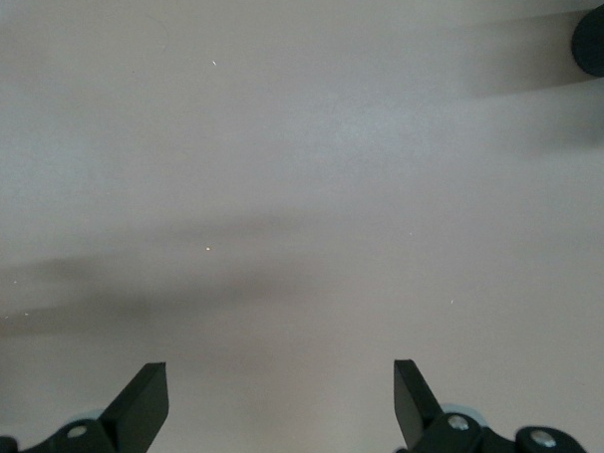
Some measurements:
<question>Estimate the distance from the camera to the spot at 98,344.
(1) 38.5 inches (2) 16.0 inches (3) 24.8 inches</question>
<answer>3</answer>
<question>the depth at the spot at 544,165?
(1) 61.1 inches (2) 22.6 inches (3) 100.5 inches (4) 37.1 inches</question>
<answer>2</answer>
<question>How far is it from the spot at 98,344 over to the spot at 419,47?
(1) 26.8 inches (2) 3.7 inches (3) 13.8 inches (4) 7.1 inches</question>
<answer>1</answer>
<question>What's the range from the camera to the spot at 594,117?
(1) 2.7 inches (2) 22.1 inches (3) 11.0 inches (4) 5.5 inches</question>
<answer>2</answer>
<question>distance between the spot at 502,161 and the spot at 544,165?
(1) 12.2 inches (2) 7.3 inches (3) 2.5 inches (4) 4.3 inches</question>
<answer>3</answer>
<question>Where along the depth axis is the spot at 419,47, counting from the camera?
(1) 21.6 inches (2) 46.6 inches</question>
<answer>1</answer>
